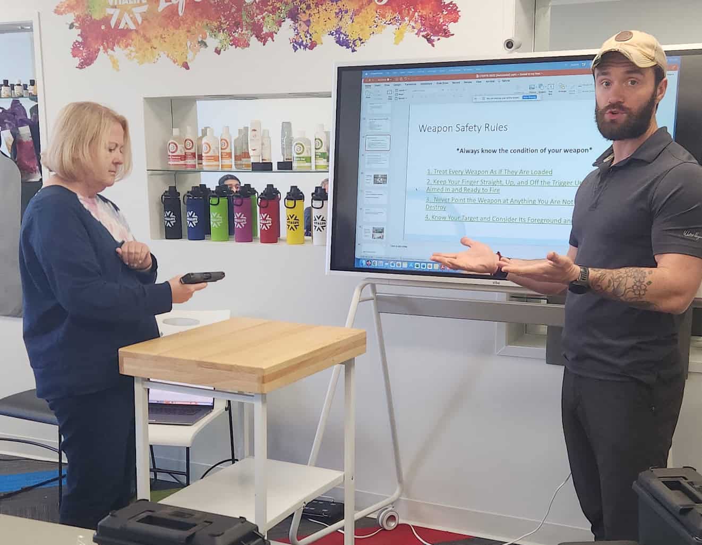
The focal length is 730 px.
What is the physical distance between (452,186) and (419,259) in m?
0.25

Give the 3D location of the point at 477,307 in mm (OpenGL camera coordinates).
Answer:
(407, -112, -2367)

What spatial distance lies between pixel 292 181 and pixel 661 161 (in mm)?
1570

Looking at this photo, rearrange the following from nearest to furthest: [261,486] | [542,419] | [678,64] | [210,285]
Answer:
[261,486] < [678,64] < [542,419] < [210,285]

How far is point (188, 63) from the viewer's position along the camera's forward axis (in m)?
2.95

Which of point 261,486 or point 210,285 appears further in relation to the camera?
point 210,285

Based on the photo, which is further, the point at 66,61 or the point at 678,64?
the point at 66,61

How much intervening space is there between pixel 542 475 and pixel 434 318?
0.68m

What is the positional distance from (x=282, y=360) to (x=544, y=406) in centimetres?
133

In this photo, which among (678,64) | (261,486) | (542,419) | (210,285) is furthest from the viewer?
(210,285)

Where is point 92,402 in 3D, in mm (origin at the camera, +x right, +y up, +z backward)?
(-649, -327, -1839)

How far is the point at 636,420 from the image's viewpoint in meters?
1.74

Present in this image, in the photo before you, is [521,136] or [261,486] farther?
[521,136]

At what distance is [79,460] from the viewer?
1.85 m

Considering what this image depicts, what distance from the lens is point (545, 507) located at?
265cm

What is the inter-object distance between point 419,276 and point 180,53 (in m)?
1.43

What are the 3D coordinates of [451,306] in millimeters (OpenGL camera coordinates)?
(326, -110, -2389)

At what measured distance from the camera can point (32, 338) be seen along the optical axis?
1.86 m

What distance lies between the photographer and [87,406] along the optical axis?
1.84 metres

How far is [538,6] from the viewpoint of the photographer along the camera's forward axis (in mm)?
2578

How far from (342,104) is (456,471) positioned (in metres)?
1.42

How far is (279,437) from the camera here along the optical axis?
3051mm

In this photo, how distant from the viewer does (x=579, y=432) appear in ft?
6.23
